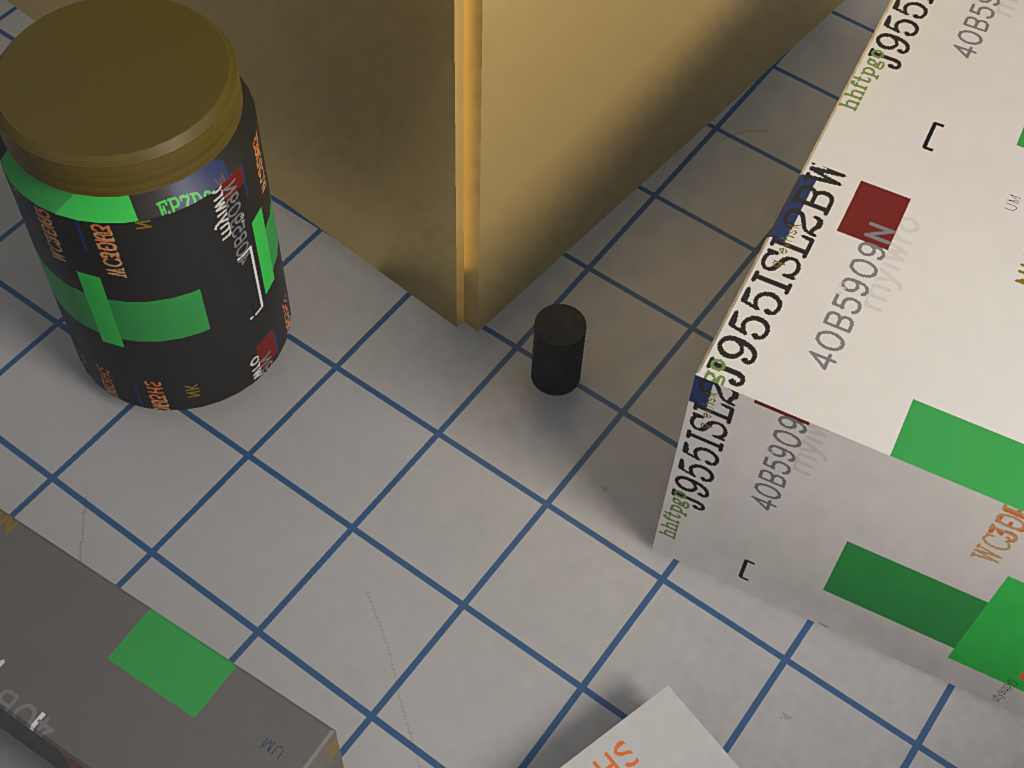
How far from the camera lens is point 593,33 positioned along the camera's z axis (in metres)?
0.401

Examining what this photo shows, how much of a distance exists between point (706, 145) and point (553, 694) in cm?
22.3

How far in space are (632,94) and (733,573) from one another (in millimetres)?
159

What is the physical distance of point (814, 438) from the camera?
334 millimetres

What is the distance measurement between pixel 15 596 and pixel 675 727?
18.0 centimetres

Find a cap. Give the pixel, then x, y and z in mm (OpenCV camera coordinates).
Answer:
(558, 349), at (14, -11, 424)

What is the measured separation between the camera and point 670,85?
0.467 m

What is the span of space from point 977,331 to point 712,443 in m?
0.072

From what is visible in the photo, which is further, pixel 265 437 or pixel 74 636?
pixel 265 437

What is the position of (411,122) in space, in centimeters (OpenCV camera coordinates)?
(-2.9, -7.6, 39.6)

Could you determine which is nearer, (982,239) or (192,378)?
(982,239)

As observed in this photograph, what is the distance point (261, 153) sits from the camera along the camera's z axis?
1.274 feet

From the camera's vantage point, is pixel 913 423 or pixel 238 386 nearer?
pixel 913 423

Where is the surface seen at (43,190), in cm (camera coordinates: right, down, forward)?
(-12.3, -5.1, 35.8)

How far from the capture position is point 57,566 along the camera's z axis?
36.8 cm

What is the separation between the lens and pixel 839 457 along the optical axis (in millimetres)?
336

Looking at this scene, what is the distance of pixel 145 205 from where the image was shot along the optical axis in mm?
357

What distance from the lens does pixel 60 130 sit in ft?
1.140
